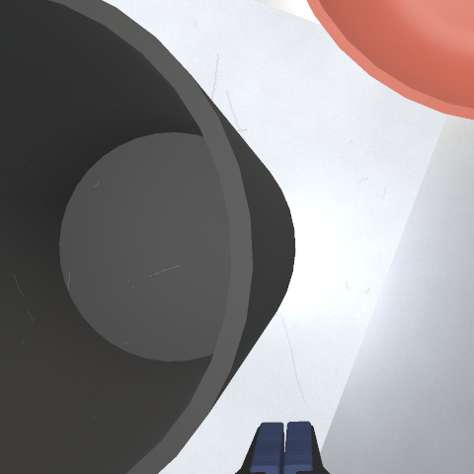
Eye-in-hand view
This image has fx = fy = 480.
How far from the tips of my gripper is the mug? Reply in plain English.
From the fingertips, the distance to the mug comes to 0.100 metres.
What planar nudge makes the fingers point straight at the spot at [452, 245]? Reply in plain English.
To aim the arm at the spot at [452, 245], jog it 0.056 metres right and 0.064 metres up.
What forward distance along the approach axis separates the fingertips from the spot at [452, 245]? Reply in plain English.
To be level with the spot at [452, 245], the gripper must still advance 0.007 metres.
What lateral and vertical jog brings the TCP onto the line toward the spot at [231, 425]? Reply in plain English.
Along its own axes, the gripper should go toward the spot at [231, 425] by 0.019 metres left and 0.003 metres up.
